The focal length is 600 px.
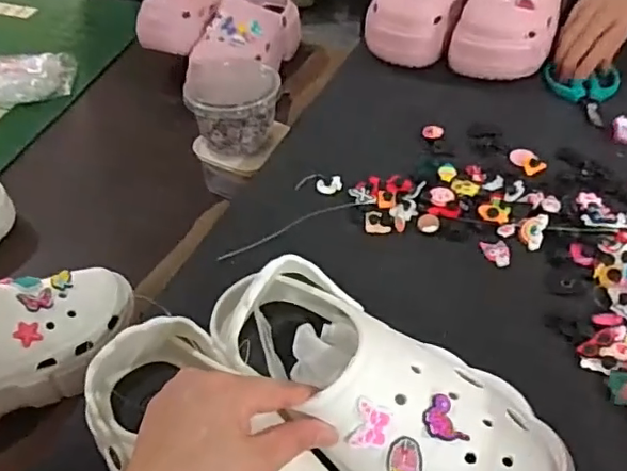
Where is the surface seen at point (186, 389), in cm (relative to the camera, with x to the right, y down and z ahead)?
(-7.0, 8.6, 31.8)

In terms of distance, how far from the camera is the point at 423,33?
0.778 m

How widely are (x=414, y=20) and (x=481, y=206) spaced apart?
0.294 m

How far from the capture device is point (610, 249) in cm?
56.0

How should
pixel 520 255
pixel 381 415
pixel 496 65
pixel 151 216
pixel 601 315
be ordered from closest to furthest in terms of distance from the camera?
pixel 381 415 → pixel 601 315 → pixel 520 255 → pixel 496 65 → pixel 151 216

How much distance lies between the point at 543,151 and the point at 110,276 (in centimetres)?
47.9

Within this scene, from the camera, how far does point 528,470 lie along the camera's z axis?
336 mm

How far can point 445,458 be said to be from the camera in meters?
0.335

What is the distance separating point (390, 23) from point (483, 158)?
23.1cm

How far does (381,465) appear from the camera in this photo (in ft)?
1.109

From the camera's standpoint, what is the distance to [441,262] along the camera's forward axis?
570mm

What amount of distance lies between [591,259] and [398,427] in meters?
0.307

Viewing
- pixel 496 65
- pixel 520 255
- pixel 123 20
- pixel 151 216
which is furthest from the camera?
pixel 123 20

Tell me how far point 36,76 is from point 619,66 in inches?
32.23

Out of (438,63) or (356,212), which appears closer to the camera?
(356,212)

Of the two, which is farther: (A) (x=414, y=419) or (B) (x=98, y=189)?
(B) (x=98, y=189)

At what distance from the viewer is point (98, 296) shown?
579 mm

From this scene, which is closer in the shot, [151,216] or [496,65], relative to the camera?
[496,65]

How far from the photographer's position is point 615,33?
0.762m

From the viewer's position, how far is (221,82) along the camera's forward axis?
75.9cm

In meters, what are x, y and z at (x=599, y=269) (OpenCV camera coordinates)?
(0.256, 0.034, 0.550)

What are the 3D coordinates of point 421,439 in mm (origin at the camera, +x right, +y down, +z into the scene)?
(64, 122, 341)

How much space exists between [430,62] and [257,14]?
0.999 ft
